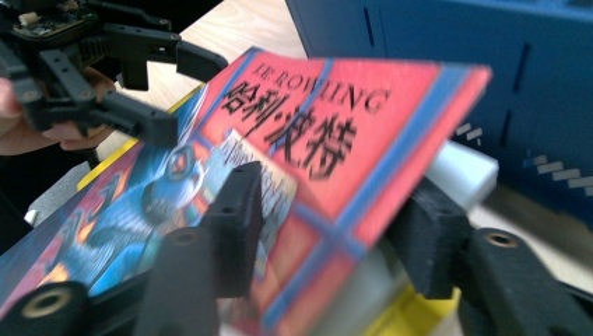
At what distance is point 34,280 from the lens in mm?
153

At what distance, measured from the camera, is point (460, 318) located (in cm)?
7.1

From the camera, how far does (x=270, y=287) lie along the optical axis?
97mm

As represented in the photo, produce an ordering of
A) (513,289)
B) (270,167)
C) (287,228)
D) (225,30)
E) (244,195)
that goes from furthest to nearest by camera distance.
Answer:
(225,30)
(270,167)
(287,228)
(244,195)
(513,289)

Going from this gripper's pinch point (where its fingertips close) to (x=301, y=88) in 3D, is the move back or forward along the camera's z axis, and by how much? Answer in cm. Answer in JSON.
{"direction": "forward", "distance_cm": 4.0}

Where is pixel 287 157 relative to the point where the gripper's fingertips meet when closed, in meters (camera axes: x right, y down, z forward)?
(-0.013, -0.011, 0.020)

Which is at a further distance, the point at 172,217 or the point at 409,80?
the point at 172,217

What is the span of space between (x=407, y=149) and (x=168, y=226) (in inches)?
4.23

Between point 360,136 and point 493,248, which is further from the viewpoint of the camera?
point 360,136

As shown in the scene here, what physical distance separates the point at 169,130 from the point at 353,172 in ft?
0.35

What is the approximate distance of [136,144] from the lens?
0.20 m

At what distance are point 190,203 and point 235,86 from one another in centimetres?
8.1

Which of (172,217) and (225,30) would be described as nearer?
(172,217)

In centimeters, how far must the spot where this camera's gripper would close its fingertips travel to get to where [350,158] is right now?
1.5

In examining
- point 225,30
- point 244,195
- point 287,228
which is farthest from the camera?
point 225,30

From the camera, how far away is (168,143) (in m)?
0.17

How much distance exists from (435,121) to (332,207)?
0.150ft

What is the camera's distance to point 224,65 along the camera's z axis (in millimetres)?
212

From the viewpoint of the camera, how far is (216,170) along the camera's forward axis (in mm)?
150

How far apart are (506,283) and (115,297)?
0.07 m

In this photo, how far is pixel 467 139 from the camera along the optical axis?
0.17 meters

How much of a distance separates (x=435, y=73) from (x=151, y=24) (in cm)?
20.3

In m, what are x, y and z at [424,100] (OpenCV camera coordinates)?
(0.046, -0.024, 0.109)

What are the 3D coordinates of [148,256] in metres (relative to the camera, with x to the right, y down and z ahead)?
(-0.059, 0.036, 0.122)

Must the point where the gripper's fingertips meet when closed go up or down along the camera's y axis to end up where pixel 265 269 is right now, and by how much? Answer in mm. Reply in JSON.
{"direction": "down", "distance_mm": 25}

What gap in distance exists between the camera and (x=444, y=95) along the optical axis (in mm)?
105

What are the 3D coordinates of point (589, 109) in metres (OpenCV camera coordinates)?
(0.107, -0.021, 0.110)
